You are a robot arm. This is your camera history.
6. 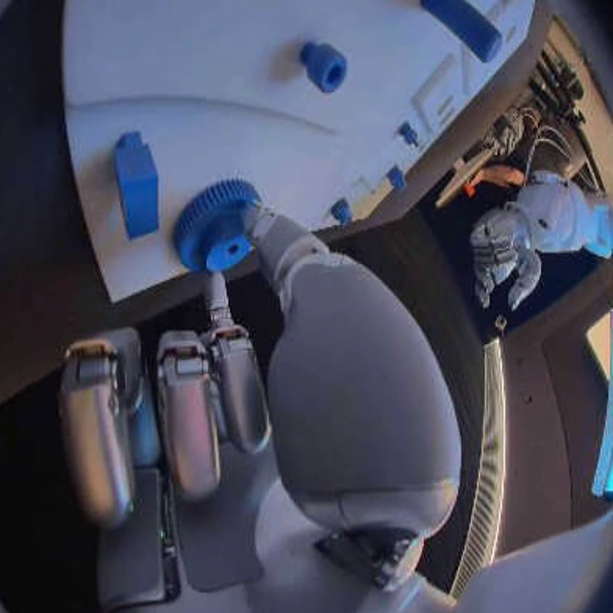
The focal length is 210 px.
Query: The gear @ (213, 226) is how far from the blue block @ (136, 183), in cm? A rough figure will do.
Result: 6 cm
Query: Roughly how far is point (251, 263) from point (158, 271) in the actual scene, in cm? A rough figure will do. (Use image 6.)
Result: 12 cm
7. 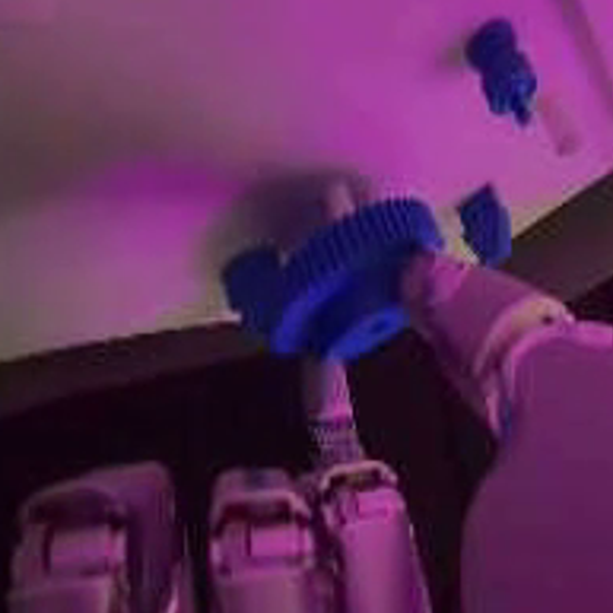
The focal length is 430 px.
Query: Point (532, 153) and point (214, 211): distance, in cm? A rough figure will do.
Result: 12 cm
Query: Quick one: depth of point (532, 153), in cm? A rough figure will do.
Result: 16 cm
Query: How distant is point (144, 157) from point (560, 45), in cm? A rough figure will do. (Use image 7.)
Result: 11 cm
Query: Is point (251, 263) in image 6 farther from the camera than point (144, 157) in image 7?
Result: yep
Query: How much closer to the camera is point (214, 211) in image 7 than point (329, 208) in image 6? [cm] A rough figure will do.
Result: 10 cm
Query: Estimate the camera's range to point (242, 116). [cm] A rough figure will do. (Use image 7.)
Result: 10 cm
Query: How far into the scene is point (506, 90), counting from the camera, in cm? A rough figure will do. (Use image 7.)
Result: 9 cm
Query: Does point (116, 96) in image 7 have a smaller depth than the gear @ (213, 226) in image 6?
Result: yep
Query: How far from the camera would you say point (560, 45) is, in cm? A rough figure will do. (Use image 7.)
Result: 10 cm
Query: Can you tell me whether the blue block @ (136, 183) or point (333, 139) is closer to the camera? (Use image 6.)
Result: the blue block @ (136, 183)
